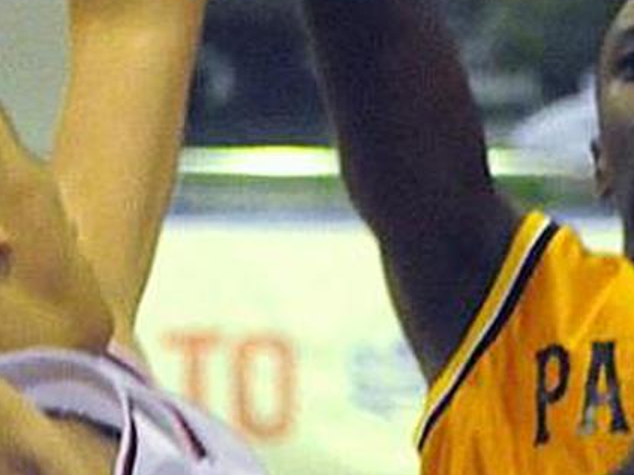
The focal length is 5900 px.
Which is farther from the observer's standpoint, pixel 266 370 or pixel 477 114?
pixel 266 370

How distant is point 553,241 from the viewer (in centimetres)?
524

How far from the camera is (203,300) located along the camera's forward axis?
957cm

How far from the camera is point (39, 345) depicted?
403 cm

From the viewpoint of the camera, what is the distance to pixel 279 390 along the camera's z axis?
9.53 metres

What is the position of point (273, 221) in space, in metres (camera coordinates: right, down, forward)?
(-0.07, -0.03, 9.72)

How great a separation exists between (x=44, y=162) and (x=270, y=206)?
6.55 m

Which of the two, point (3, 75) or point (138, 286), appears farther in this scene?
point (3, 75)

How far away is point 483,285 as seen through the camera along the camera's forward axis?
517cm

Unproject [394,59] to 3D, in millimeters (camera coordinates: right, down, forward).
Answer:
(66, -152, 5025)

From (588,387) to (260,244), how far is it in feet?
14.9

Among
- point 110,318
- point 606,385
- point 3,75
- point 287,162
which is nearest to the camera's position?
point 110,318

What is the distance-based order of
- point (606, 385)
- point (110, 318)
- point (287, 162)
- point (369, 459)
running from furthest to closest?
point (287, 162), point (369, 459), point (606, 385), point (110, 318)

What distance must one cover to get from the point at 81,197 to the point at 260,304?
16.0ft

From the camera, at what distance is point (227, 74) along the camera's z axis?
1749 cm

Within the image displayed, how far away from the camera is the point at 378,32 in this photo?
500cm

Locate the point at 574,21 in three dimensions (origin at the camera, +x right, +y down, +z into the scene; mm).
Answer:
(766, -641, 17531)

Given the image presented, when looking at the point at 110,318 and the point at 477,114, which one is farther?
the point at 477,114

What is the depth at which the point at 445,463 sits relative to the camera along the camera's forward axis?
5.20 m

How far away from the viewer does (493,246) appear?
17.0 ft

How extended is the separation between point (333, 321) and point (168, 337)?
10.6 inches

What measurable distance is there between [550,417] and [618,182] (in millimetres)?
373

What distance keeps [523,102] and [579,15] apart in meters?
0.55
